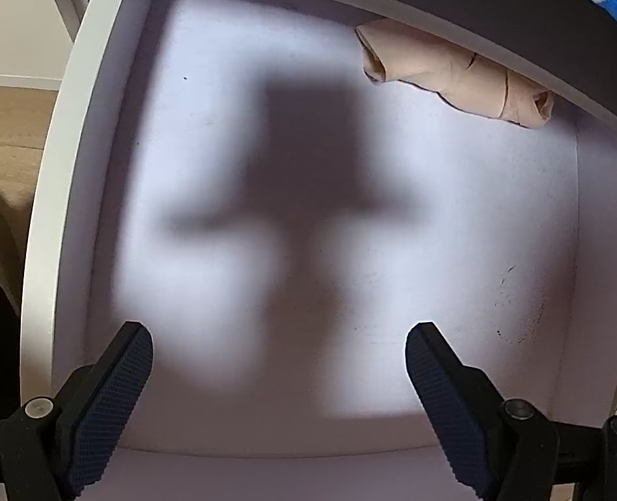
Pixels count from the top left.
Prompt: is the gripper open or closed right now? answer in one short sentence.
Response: the gripper is open.

Prompt: Please compute the straight-line distance between the beige rolled cloth at pixel (457, 75) and the open white drawer at pixel (46, 218). I need it in cm.
Response: 26 cm

Prompt: Check whether the distance from the camera to the open white drawer at pixel (46, 218) exceeds 7.3 cm. Reply YES or NO.
Response: YES

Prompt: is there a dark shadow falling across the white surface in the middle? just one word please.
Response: yes

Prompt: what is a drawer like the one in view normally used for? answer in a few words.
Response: storing things

Prompt: Which of the spot at pixel (344, 223) and the spot at pixel (596, 168) is at the greater distance from the camera?
Response: The spot at pixel (596, 168)

